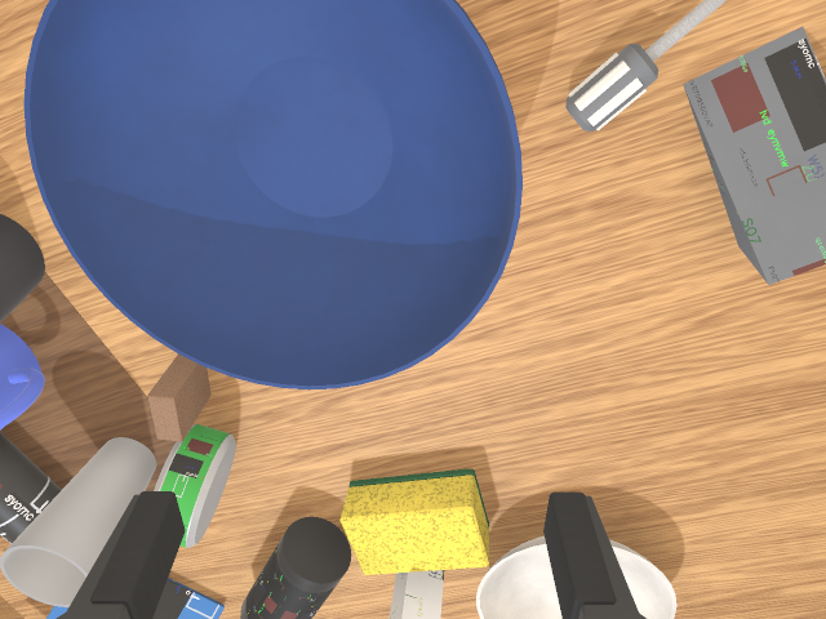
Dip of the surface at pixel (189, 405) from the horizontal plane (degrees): 90
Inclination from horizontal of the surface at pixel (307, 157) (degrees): 0
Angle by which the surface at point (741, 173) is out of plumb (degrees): 65
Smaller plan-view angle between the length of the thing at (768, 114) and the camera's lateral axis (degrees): 61
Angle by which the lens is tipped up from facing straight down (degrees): 32
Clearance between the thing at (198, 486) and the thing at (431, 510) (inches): 3.7
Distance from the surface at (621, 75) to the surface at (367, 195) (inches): 6.1
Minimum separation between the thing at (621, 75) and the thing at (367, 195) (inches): 1.8
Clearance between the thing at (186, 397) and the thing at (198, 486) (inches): 0.3
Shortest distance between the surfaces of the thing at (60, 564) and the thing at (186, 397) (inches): 2.8
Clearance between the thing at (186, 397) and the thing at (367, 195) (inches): 2.7
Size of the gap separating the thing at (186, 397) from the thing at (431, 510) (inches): 5.1
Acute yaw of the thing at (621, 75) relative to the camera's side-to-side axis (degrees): 45
